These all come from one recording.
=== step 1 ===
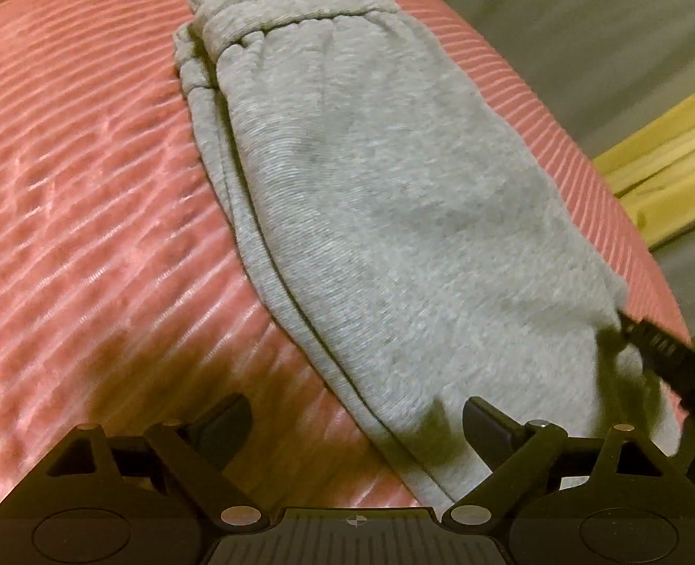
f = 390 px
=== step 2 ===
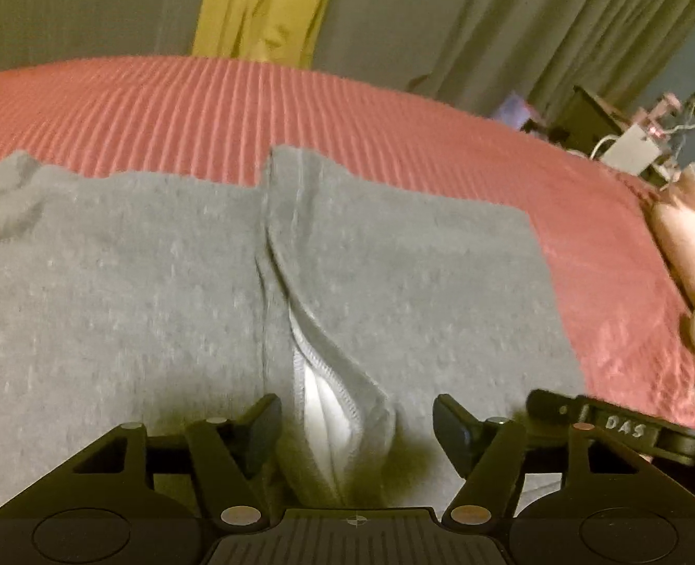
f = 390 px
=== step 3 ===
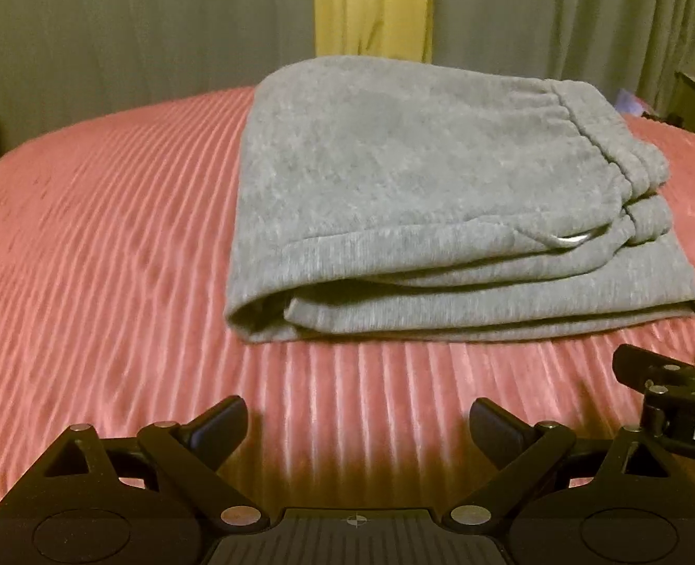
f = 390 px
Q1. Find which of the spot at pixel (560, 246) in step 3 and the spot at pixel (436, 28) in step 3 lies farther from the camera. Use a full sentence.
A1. For the spot at pixel (560, 246) in step 3 versus the spot at pixel (436, 28) in step 3, the deeper object is the spot at pixel (436, 28) in step 3.

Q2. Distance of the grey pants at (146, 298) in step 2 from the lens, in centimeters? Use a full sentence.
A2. The grey pants at (146, 298) in step 2 sits 19.7 centimetres from the camera.

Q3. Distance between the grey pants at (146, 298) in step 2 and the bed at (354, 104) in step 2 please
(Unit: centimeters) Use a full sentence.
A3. From the grey pants at (146, 298) in step 2 to the bed at (354, 104) in step 2 it is 33.2 centimetres.

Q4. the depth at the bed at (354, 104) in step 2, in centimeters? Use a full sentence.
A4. The z-distance from the camera to the bed at (354, 104) in step 2 is 42.0 centimetres.

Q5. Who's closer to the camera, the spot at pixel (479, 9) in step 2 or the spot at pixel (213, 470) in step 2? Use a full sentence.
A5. Of the two, the spot at pixel (479, 9) in step 2 and the spot at pixel (213, 470) in step 2, the one nearest the camera is the spot at pixel (213, 470) in step 2.

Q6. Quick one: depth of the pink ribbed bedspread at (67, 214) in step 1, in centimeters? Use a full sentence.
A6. The camera is separated from the pink ribbed bedspread at (67, 214) in step 1 by 14.6 centimetres.

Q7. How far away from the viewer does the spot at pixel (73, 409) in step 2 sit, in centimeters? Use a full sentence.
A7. The spot at pixel (73, 409) in step 2 sits 15.4 centimetres from the camera.

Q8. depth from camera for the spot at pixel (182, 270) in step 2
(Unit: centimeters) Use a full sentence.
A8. The spot at pixel (182, 270) in step 2 appears at a camera distance of 21.3 centimetres.

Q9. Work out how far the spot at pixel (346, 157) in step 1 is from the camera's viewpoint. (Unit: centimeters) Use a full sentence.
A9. Measured from the camera, the spot at pixel (346, 157) in step 1 is 20.5 centimetres away.

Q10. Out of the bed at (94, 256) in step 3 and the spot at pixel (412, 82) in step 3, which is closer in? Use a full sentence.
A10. When the bed at (94, 256) in step 3 and the spot at pixel (412, 82) in step 3 are compared by distance to the camera, the closer is the bed at (94, 256) in step 3.

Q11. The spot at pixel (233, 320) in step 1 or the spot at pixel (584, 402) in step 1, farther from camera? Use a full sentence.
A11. Given the spot at pixel (233, 320) in step 1 and the spot at pixel (584, 402) in step 1, the farther one from the lens is the spot at pixel (584, 402) in step 1.

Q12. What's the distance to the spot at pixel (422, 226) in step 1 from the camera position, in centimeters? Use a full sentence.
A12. From the lens, the spot at pixel (422, 226) in step 1 is about 21.8 centimetres away.

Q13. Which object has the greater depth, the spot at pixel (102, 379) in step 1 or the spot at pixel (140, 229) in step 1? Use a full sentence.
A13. Of the spot at pixel (102, 379) in step 1 and the spot at pixel (140, 229) in step 1, the one farther from the camera is the spot at pixel (140, 229) in step 1.

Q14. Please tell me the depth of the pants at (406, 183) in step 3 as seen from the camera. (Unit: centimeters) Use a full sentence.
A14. The camera sees the pants at (406, 183) in step 3 at a depth of 20.5 centimetres.

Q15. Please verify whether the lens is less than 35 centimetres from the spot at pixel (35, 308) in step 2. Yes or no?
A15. Yes.

